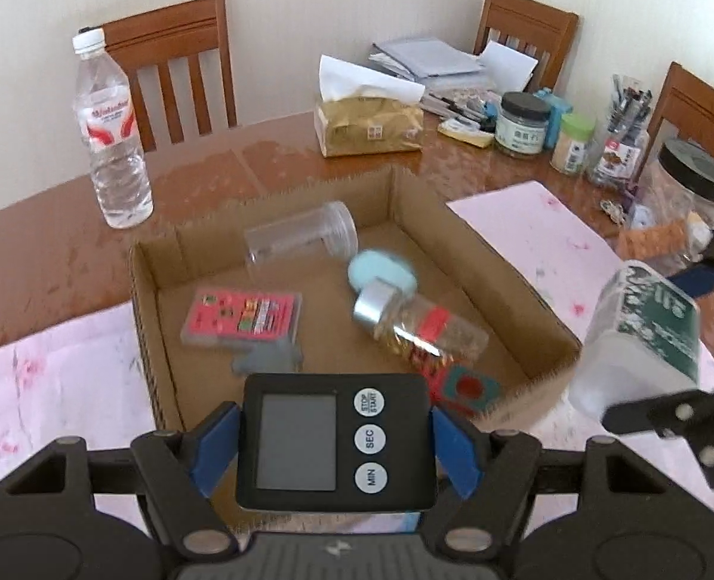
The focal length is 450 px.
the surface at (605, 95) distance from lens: 1.069 m
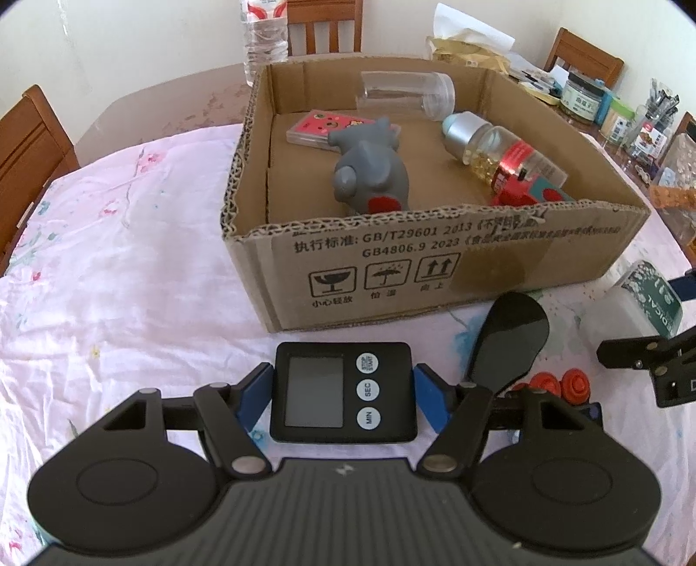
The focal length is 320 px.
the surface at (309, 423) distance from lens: 0.135 m
